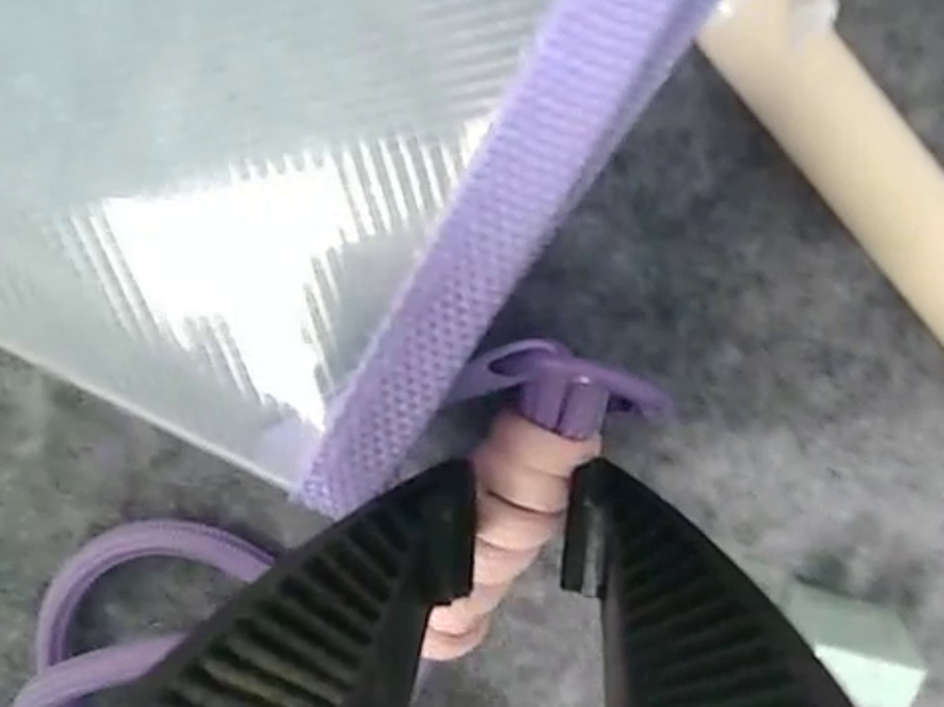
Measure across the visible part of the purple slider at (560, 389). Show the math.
Real size: about 1.1 cm
Endpoints: (548, 429), (572, 353)
Apparent size = sqrt((572 - 548)^2 + (429 - 353)^2) = 80 px
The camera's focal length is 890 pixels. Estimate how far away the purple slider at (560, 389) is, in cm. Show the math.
Depth = focal length * real size / apparent size = 890 * 1.1 / 80 = 12.2 cm
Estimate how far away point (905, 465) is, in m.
0.126
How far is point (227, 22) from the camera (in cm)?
11.5
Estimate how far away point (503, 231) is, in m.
0.111
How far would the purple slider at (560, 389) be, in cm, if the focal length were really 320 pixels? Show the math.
Depth = focal length * real size / apparent size = 320 * 1.1 / 80 = 4.4 cm
